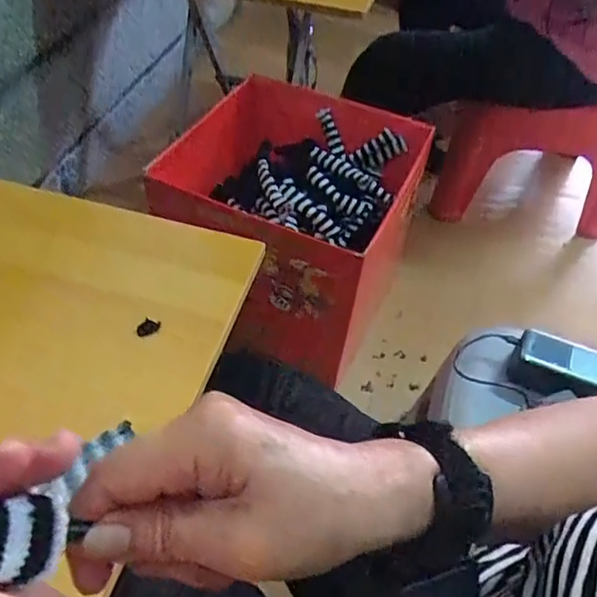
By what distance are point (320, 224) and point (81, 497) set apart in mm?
782

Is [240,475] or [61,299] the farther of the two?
[61,299]

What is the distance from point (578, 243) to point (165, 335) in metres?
1.282

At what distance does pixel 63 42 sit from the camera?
129.1cm

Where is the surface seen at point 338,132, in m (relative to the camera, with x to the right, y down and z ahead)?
(0.078, -0.324, 1.121)

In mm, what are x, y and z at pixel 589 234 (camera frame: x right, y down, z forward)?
(771, -170, 1515)

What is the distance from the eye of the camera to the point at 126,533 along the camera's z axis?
212mm

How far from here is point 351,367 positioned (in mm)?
1103

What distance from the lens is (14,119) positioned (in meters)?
1.194

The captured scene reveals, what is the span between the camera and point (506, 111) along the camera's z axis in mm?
1243

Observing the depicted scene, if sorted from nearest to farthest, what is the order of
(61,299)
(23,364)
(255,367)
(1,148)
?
(23,364), (61,299), (255,367), (1,148)

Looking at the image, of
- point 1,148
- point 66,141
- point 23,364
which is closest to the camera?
point 23,364

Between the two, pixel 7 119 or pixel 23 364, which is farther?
pixel 7 119

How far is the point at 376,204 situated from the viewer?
983mm

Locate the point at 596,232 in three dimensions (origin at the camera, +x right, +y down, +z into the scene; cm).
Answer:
(78.9, -17.6, 151.6)

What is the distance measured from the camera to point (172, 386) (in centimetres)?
45.8

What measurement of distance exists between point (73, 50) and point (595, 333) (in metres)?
1.538

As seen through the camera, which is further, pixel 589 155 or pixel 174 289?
pixel 589 155

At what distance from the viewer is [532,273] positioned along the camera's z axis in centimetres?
145.4

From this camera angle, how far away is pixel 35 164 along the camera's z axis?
50.20 inches

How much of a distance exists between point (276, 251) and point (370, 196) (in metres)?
0.232

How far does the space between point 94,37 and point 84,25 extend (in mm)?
53

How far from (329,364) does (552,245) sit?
2.567 feet
